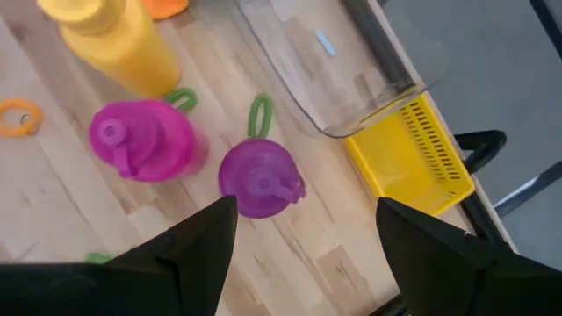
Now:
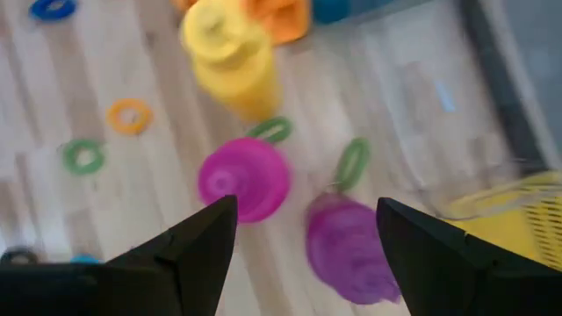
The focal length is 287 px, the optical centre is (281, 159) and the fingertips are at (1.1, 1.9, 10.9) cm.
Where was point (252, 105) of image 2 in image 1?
[144, 73]
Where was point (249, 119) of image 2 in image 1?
[149, 91]
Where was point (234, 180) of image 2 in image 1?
[124, 127]
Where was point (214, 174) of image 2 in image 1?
[102, 124]
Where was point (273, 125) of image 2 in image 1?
[179, 97]
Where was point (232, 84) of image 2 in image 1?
[109, 47]
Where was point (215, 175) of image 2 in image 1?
[103, 125]
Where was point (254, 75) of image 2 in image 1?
[132, 36]
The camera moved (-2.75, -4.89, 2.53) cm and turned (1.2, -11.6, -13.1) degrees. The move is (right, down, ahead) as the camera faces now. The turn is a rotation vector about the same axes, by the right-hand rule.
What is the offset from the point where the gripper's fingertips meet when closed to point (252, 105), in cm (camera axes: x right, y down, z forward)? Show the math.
Match in image 1: (144, 73)
Lens distortion: small
Corrected for the turn = (144, 73) rotated by (-1.2, 11.6, 13.1) degrees = (230, 64)
Shift in y = 64 - 105 = -41 px
Pixels from centre = 64 - 159 = -95 px
Depth = (focal length × move down - pixels from centre × move ahead) / shift = (287 × (-4.89) - (-95) × 2.53) / (-41) = (-1403.43 - (-240.35)) / (-41) = -1163.08 / (-41) = 28.4 cm
Right of the camera = (x - centre x) × depth / focal length = (252 - 281) × 28.4 / 287 = -2.9 cm
Down from the camera = (y - centre y) × depth / focal length = (105 - 159) × 28.4 / 287 = -5.3 cm
Offset = (right, down, depth) - fingertips = (-2.9, -5.3, 28.4) - (1.1, 1.9, 10.9) = (-4.0, -7.2, 17.5) cm
Between the fingers? no
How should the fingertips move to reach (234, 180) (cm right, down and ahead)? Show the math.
Match in image 1: (124, 127)
Lens distortion: small
Corrected for the turn = (124, 127) rotated by (-1.2, 11.6, 13.1) degrees = (202, 110)
Shift in y = 110 - 180 = -70 px
Pixels from centre = 110 - 159 = -49 px
Depth = (focal length × move down - pixels from centre × move ahead) / shift = (287 × (-4.89) - (-49) × 2.53) / (-70) = (-1403.43 - (-123.97)) / (-70) = -1279.46 / (-70) = 18.3 cm
Right of the camera = (x - centre x) × depth / focal length = (234 - 281) × 18.3 / 287 = -3.0 cm
Down from the camera = (y - centre y) × depth / focal length = (180 - 159) × 18.3 / 287 = 1.3 cm
Offset = (right, down, depth) - fingertips = (-3.0, 1.3, 18.3) - (1.1, 1.9, 10.9) = (-4.1, -0.6, 7.4) cm
Between the fingers? no
